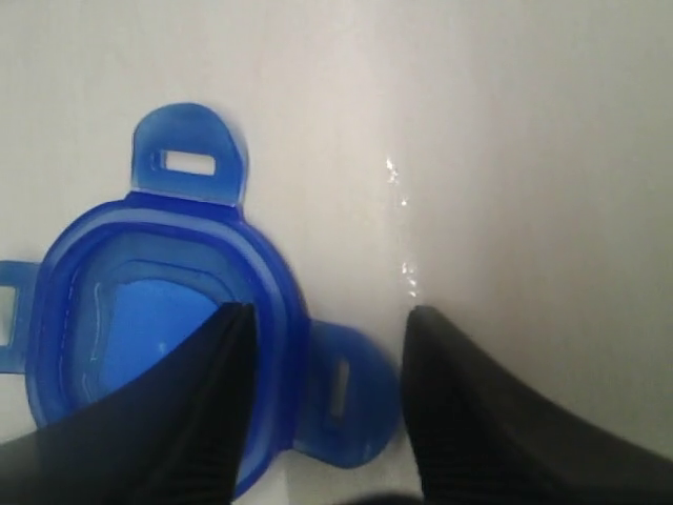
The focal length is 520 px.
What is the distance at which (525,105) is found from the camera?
0.115 metres

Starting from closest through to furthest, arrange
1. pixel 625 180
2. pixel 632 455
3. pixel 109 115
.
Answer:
pixel 632 455
pixel 625 180
pixel 109 115

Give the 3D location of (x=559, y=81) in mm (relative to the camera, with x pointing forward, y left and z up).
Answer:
(112, -48, 32)

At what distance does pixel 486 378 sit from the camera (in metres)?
0.088

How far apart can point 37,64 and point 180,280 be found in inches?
3.16

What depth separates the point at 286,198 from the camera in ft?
0.434

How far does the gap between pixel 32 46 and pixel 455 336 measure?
0.147 m

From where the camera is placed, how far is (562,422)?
75 millimetres

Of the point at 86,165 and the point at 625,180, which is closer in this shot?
the point at 625,180

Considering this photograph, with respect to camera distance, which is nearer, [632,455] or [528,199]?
[632,455]

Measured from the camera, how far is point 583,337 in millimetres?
113

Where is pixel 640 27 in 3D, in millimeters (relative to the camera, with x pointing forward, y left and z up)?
(108, -63, 42)

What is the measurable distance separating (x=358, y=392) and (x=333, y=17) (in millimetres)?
92

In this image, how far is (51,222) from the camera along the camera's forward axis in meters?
0.155

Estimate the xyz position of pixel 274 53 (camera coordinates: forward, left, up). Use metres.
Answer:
(0.132, 0.015, 0.045)

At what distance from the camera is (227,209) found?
0.136 m

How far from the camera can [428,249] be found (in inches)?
4.78

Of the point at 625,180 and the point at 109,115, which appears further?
the point at 109,115

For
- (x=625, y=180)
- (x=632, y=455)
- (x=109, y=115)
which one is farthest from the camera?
(x=109, y=115)

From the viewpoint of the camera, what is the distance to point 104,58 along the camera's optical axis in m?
0.149

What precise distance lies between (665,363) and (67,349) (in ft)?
0.504

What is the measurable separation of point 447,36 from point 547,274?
58 mm

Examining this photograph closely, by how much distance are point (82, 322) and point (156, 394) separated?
0.276ft
